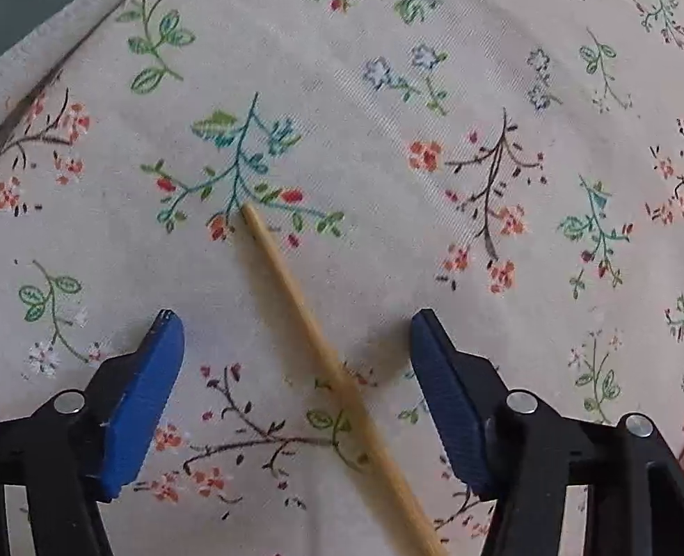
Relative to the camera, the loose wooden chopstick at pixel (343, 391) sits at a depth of 13 centimetres.
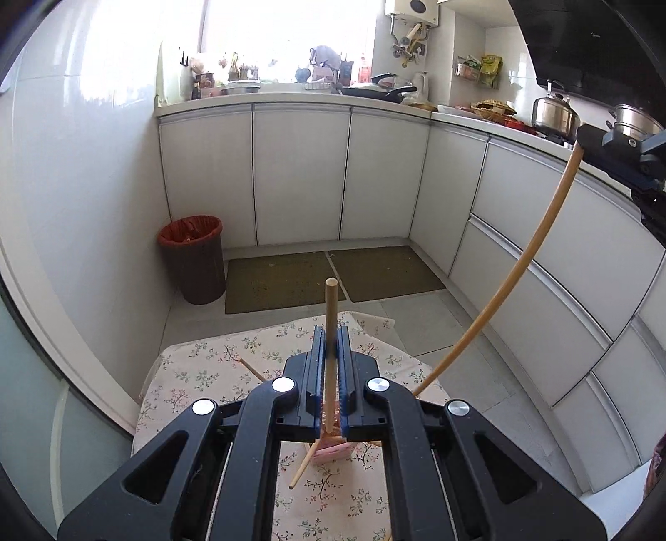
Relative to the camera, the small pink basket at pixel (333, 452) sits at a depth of 29 centimetres.
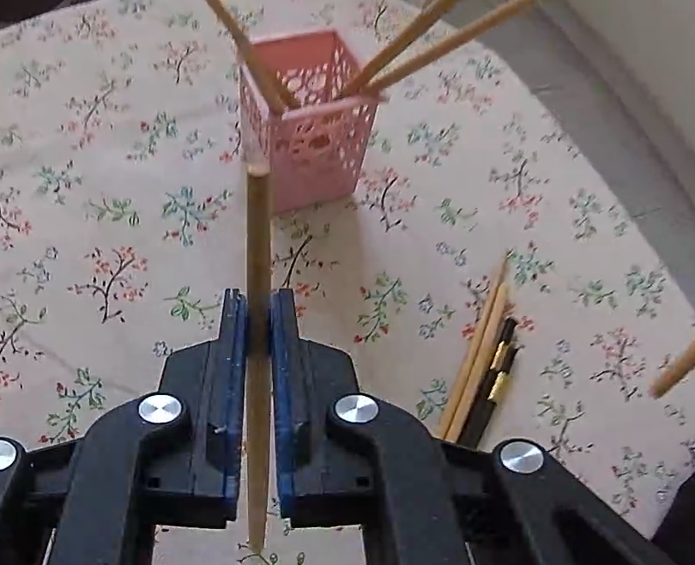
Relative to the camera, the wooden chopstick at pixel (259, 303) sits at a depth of 12 centimetres.
